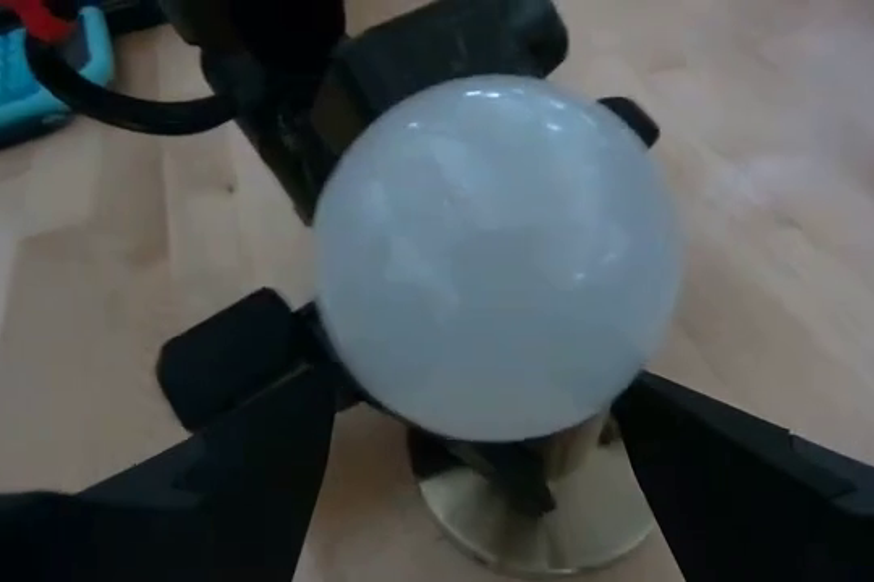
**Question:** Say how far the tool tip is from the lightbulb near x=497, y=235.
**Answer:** 0.039 m

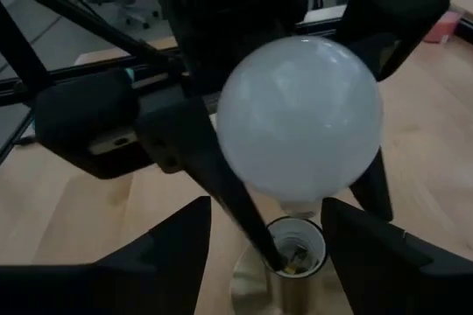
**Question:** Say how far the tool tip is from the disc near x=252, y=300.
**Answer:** 0.145 m

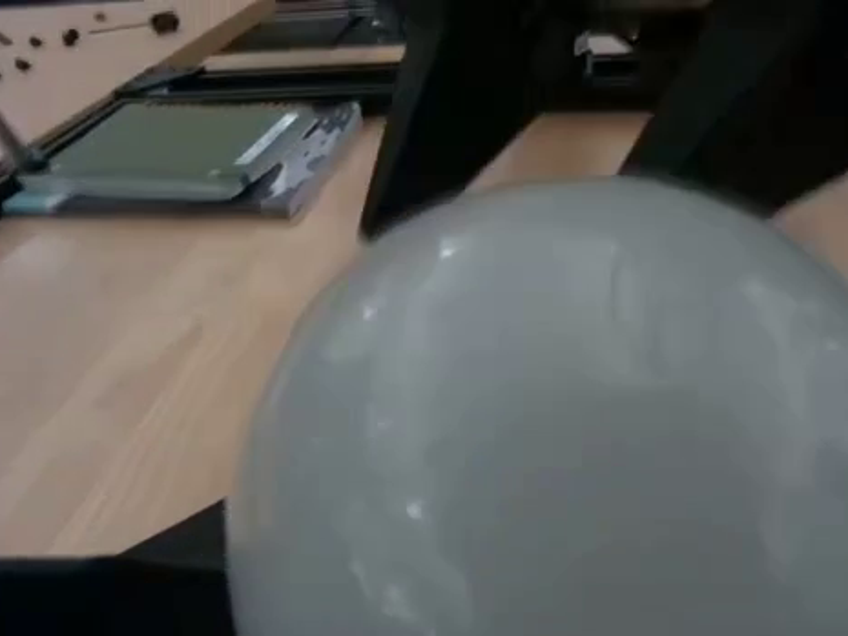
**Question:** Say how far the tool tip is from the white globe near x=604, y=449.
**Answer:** 0.051 m

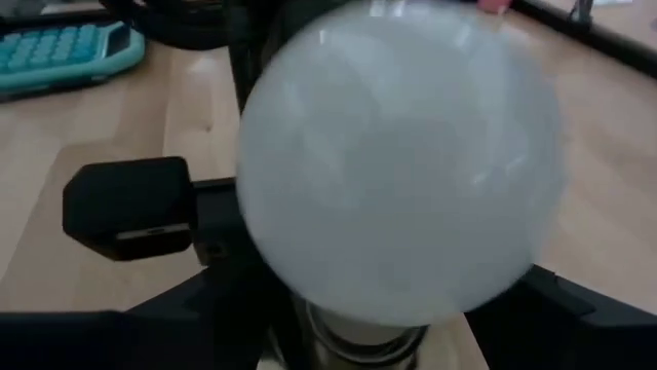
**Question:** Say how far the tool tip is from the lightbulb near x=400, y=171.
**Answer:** 0.057 m

